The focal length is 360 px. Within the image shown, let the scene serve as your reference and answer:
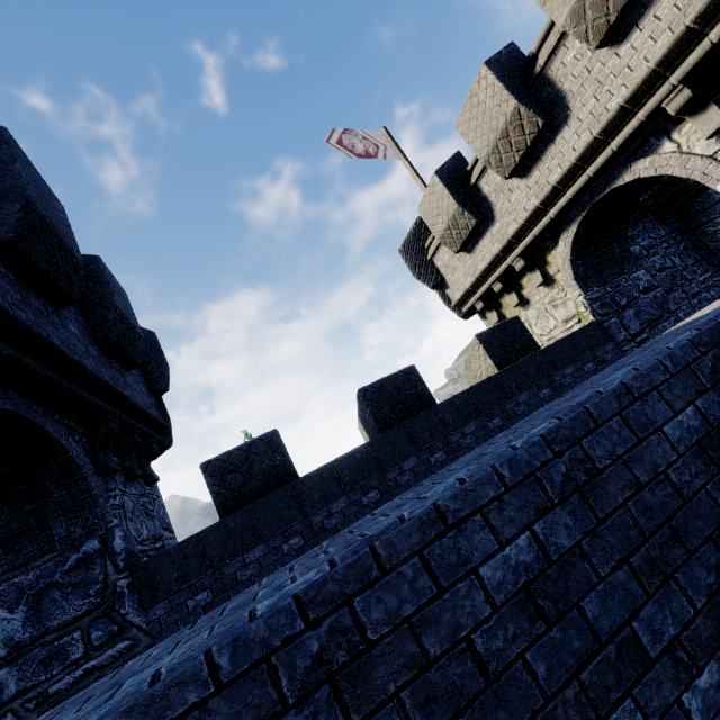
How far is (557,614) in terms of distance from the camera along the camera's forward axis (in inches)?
83.0

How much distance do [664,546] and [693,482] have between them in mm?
586

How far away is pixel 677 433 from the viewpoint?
2.76 meters

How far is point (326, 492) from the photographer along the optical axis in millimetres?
5527

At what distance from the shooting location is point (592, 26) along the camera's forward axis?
556cm

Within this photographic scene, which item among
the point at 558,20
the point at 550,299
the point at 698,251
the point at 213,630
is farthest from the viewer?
the point at 698,251

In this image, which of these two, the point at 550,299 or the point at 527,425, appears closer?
the point at 527,425

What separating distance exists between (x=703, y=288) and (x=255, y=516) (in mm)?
14702

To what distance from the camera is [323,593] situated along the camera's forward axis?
192cm

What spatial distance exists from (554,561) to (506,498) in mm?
445

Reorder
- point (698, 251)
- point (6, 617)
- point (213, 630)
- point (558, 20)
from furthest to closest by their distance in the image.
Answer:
point (698, 251) > point (558, 20) > point (6, 617) > point (213, 630)

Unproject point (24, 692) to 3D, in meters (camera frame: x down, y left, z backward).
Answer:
(3.76, 3.80, -4.07)

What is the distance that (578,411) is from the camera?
2.67 metres

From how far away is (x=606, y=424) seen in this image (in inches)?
105

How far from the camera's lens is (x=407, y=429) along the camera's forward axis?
20.2ft

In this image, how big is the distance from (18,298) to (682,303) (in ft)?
50.7

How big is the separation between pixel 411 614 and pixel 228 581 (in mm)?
3899

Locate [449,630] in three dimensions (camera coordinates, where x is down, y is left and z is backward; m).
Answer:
(1.48, -0.49, -1.97)

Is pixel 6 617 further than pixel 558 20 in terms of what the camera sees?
No

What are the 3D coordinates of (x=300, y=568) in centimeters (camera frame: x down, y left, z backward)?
(133, 38, -229)

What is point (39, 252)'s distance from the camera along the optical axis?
4.33 metres

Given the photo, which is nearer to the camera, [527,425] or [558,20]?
[527,425]

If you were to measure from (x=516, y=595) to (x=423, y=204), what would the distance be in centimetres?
1007
